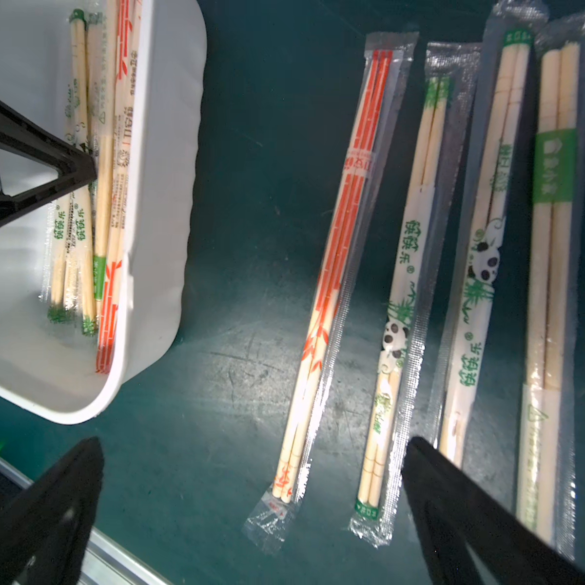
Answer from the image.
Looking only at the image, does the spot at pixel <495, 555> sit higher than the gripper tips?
No.
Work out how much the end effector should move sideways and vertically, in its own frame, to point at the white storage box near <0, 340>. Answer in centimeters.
The gripper should go 17 centimeters left and 4 centimeters down.
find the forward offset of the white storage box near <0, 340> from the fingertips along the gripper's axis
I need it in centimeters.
About 12 centimeters, forward only.
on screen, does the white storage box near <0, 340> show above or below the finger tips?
The white storage box near <0, 340> appears above the finger tips in the shot.
